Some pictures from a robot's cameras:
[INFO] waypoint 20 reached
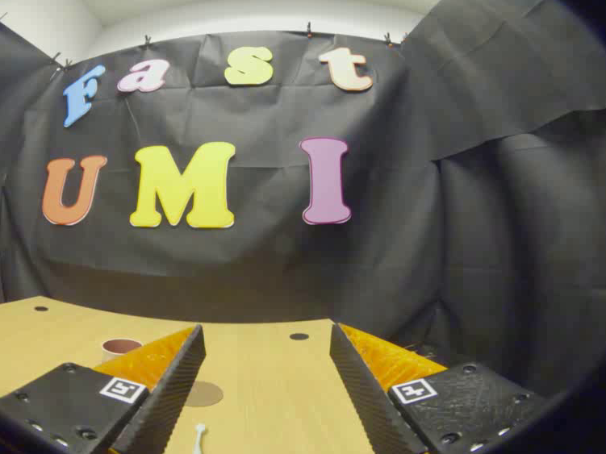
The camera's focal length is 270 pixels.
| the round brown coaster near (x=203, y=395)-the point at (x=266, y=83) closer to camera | the round brown coaster near (x=203, y=395) |
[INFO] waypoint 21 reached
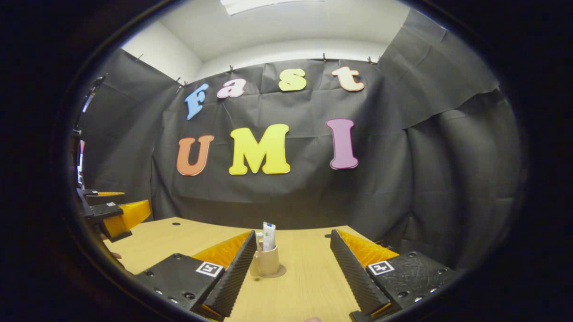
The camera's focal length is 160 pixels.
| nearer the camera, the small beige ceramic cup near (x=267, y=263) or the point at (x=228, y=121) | the small beige ceramic cup near (x=267, y=263) |
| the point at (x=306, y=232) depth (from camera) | 70.4 centimetres |
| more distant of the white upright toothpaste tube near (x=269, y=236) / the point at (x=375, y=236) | the point at (x=375, y=236) |
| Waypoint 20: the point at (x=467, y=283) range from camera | 66.6 centimetres |
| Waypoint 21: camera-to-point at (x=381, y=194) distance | 68.0 centimetres |
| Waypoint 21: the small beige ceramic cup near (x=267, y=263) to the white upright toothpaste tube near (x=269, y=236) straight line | 9.1 centimetres |
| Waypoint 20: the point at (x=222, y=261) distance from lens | 76.7 centimetres |
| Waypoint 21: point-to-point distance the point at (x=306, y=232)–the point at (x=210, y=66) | 217.3 centimetres |
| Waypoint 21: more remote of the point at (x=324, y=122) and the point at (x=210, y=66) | the point at (x=210, y=66) |
